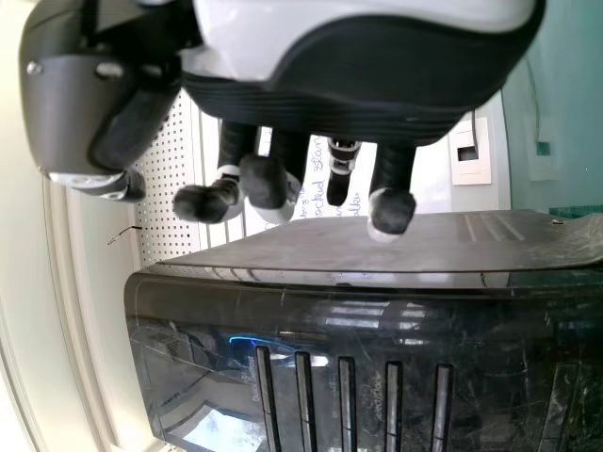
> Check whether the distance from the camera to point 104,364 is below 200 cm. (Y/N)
Y
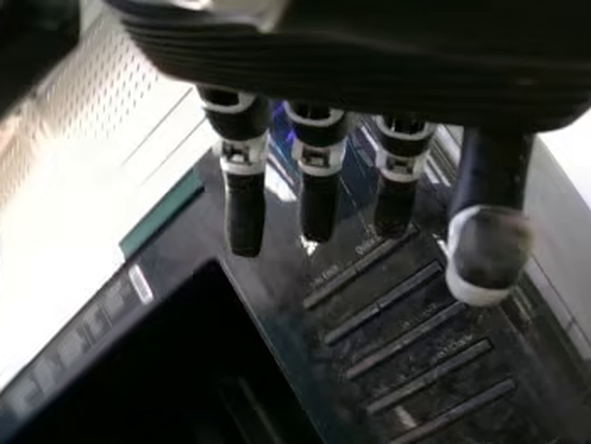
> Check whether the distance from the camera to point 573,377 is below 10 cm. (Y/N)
N
